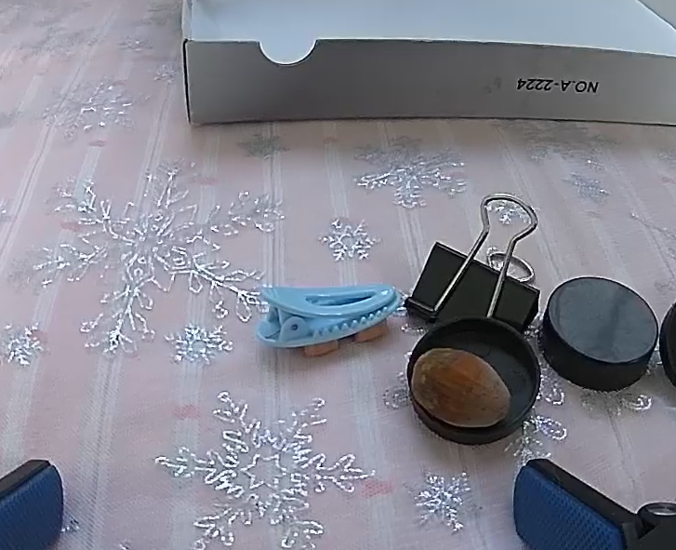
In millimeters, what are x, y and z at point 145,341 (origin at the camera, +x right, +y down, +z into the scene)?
(-52, 18, 181)

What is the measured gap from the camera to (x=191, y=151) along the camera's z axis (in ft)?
0.820

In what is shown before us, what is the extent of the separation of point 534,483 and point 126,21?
31.5cm

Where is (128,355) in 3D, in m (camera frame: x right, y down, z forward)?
(-0.055, 0.021, 0.177)

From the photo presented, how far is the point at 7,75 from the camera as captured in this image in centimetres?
29.6

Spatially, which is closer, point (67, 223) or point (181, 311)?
point (181, 311)

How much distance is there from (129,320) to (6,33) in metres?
0.245

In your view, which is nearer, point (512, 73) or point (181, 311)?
point (181, 311)

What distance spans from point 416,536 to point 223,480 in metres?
0.045

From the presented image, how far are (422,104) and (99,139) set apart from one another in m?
0.127

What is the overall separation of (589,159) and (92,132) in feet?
0.644

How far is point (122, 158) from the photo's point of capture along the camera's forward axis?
0.804 ft

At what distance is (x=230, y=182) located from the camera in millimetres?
236

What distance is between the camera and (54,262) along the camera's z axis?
20.2 centimetres

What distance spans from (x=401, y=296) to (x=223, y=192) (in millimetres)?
74

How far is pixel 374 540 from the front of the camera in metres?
0.142

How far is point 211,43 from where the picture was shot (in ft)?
0.777

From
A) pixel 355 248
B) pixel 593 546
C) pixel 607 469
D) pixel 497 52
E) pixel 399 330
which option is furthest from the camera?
pixel 497 52

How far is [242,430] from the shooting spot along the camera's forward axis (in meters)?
0.163

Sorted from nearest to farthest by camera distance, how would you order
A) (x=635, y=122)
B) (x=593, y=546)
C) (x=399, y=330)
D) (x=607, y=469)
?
(x=593, y=546) → (x=607, y=469) → (x=399, y=330) → (x=635, y=122)

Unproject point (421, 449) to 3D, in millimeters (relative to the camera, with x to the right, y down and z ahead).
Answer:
(20, 41, 161)

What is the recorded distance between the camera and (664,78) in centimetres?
27.1

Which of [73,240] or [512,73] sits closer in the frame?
[73,240]
